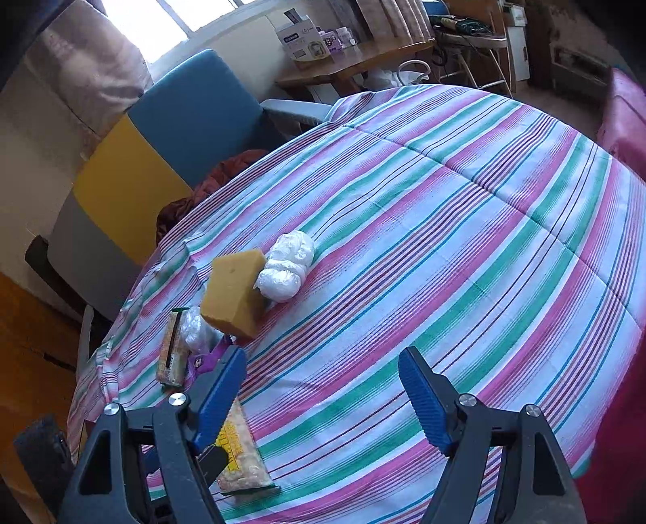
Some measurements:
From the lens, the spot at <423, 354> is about 0.163 m away.
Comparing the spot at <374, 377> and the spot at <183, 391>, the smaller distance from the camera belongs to the spot at <374, 377>.
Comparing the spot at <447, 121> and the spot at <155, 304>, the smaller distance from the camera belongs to the spot at <447, 121>.
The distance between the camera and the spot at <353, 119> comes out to 0.372 m.
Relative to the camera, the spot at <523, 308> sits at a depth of 0.140 m.
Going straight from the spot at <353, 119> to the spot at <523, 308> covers 0.398 m.
